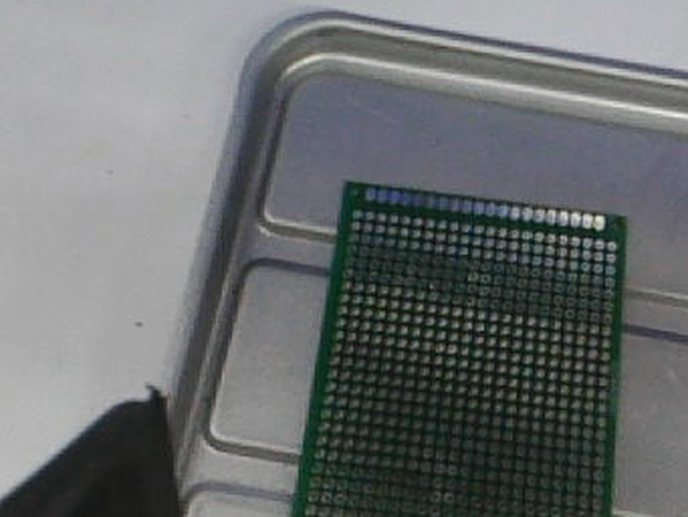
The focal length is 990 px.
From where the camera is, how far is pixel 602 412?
7.65 inches

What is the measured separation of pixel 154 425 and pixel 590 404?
0.109 meters

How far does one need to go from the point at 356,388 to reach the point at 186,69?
8.0 centimetres

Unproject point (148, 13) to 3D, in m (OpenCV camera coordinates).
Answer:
(-0.044, -0.055, 0.226)

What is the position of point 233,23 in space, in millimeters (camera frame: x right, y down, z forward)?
(-25, -53, 224)

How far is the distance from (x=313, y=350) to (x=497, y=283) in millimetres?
40

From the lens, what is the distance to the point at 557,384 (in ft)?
0.644

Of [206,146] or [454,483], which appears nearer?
[454,483]

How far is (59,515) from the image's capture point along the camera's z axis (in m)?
0.091

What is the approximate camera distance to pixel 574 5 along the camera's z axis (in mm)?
222

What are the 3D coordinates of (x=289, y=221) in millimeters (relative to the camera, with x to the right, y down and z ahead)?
(-11, -8, 208)

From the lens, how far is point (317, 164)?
0.212 m

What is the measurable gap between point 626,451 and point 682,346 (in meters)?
0.024

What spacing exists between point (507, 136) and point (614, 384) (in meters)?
0.057

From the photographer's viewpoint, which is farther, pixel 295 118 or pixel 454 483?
pixel 295 118

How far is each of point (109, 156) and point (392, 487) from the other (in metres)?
0.091

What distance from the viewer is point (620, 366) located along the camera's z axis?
0.197 meters

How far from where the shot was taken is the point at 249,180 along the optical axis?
209 mm

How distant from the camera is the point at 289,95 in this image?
216 millimetres

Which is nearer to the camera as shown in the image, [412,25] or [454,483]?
[454,483]

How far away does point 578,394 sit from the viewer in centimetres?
19.5
